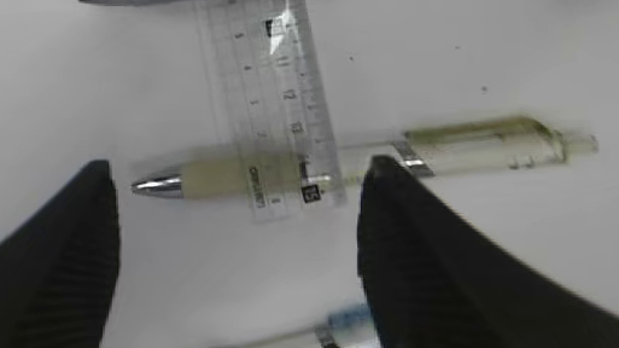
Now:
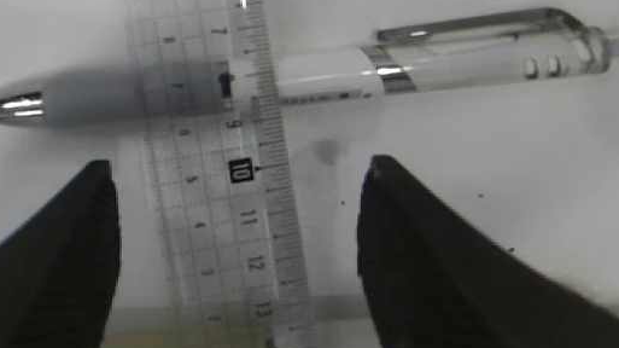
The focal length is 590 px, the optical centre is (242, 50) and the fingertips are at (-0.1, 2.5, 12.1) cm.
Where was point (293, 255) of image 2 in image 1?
[316, 87]
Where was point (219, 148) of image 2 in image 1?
[258, 11]
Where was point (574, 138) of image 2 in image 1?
[524, 0]
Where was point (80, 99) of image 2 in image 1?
out of view
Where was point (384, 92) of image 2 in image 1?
out of view
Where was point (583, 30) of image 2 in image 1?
out of view
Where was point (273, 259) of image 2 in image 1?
[301, 91]
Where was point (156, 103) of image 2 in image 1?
out of view
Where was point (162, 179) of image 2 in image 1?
[217, 37]
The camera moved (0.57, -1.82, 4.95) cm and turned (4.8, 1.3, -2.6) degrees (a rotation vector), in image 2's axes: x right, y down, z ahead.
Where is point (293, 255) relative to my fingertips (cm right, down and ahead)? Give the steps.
Match in image 1: (316, 87)
Lens distortion: small
Without the rotation = (316, 87) rotated by (-4.8, -1.3, 2.6) degrees = (300, 140)
Disparity in y = 140 - 255 = -115 px
Pixels from centre = 140 - 50 = 90 px
Depth = (focal length * move down - pixels from centre * move ahead) / disparity = (590 * (-1.82) - 90 * 4.95) / (-115) = (-1073.8 - 445.5) / (-115) = -1519.3 / (-115) = 13.2 cm
Right of the camera = (x - centre x) * depth / focal length = (293 - 242) * 13.2 / 590 = 1.1 cm
Down from the camera = (y - centre y) * depth / focal length = (255 - 50) * 13.2 / 590 = 4.6 cm
Offset = (right, down, depth) - fingertips = (1.1, 4.6, 13.2) - (-0.1, 2.5, 12.1) = (1.2, 2.1, 1.1) cm
Between the fingers? no
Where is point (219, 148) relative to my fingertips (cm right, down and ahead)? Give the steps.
Match in image 1: (258, 11)
Lens distortion: small
Without the rotation = (258, 11) rotated by (-4.8, -1.3, 2.6) degrees = (245, 61)
Disparity in y = 61 - 148 = -87 px
Pixels from centre = 61 - 50 = 11 px
Depth = (focal length * move down - pixels from centre * move ahead) / disparity = (590 * (-1.82) - 11 * 4.95) / (-87) = (-1073.8 - 54.45) / (-87) = -1128.25 / (-87) = 13.0 cm
Right of the camera = (x - centre x) * depth / focal length = (219 - 242) * 13.0 / 590 = -0.5 cm
Down from the camera = (y - centre y) * depth / focal length = (148 - 50) * 13.0 / 590 = 2.2 cm
Offset = (right, down, depth) - fingertips = (-0.5, 2.2, 13.0) - (-0.1, 2.5, 12.1) = (-0.4, -0.3, 0.9) cm
Between the fingers? maybe
